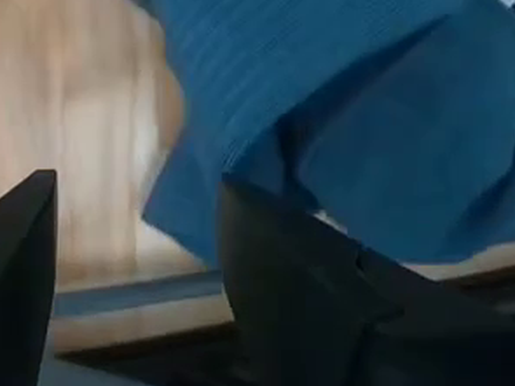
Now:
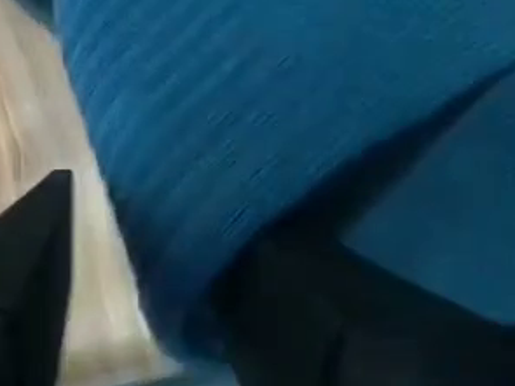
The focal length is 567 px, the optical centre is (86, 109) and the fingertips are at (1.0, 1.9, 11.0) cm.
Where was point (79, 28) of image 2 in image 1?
out of view
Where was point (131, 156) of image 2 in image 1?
[209, 59]
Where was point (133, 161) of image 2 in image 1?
[209, 64]
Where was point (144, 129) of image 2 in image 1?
[221, 40]
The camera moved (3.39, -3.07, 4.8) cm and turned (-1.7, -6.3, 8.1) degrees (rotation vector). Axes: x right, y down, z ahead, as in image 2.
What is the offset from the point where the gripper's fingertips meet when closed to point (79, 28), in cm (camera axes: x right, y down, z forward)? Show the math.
In image 1: out of view, so can't triangulate
Depth by eye ≈ 10.4 cm
Right of the camera = (x − centre x) × depth / focal length = (79 − 86) × 10.4 / 567 = -0.1 cm
Down from the camera = (y − centre y) × depth / focal length = (28 − 109) × 10.4 / 567 = -1.5 cm
From the fingertips = (right, down, depth) − fingertips = (-0.1, -1.5, 10.4) − (1.0, 1.9, 11.0) = (-1.1, -3.4, -0.6) cm
Is that point where the fingertips would close? no
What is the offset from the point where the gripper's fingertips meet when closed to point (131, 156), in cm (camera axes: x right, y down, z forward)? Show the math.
In image 1: (209, 59)
Lens distortion: small
With the camera's turn undone = (209, 59) rotated by (1.7, 6.3, -8.1) degrees = (267, 18)
Disparity in y = 18 − 156 = -138 px
Pixels from centre = 18 − 109 = -91 px
Depth = (focal length × move down − pixels from centre × move ahead) / disparity = (567 × (-3.07) − (-91) × 4.8) / (-138) = (-1740.69 − (-436.8)) / (-138) = -1303.89 / (-138) = 9.4 cm
Right of the camera = (x − centre x) × depth / focal length = (131 − 86) × 9.4 / 567 = 0.7 cm
Down from the camera = (y − centre y) × depth / focal length = (156 − 109) × 9.4 / 567 = 0.8 cm
From the fingertips = (right, down, depth) − fingertips = (0.7, 0.8, 9.4) − (1.0, 1.9, 11.0) = (-0.3, -1.1, -1.6) cm
Is that point where the fingertips would close? maybe
